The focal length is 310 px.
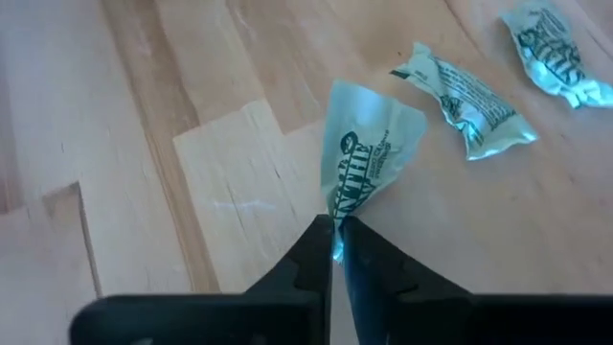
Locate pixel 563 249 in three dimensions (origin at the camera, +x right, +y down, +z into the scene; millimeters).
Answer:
(85, 25, 102)

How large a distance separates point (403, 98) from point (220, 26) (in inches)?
3.52

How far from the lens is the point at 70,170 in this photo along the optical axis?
13.1 centimetres

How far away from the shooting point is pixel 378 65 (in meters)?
0.128

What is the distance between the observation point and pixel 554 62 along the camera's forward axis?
11.2 centimetres

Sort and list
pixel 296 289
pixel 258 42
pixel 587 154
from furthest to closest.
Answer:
1. pixel 258 42
2. pixel 587 154
3. pixel 296 289

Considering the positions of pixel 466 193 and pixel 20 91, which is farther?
pixel 20 91

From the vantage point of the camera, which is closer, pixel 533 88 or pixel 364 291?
pixel 364 291

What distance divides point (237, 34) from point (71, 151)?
8.9 centimetres

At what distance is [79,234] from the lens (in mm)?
123

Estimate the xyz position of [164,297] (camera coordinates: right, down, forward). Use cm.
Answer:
(-1.7, 1.4, 3.5)

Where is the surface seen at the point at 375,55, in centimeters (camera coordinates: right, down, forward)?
(2.8, -5.0, 13.0)

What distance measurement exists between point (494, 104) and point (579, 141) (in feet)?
0.110

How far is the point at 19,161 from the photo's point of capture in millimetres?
135

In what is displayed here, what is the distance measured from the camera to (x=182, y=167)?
12.6 centimetres

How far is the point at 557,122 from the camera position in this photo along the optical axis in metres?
0.113

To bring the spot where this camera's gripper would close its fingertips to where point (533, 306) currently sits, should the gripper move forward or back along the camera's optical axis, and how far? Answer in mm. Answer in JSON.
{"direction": "back", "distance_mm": 75}

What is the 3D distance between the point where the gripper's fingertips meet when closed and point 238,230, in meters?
0.037

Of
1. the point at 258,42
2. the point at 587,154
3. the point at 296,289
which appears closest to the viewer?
the point at 296,289

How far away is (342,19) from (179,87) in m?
0.078

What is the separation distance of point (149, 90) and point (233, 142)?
0.158 feet

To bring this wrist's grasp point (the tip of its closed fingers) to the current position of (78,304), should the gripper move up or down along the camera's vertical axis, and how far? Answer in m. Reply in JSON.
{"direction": "down", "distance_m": 0.029}

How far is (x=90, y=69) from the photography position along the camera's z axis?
0.144 metres

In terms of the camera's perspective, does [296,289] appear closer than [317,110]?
Yes

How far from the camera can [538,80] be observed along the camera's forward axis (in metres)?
0.115

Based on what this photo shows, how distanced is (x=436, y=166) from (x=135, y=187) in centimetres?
11.8

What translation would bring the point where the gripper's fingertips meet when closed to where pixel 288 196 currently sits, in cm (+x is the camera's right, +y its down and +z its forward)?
(-1.8, -1.1, 0.8)
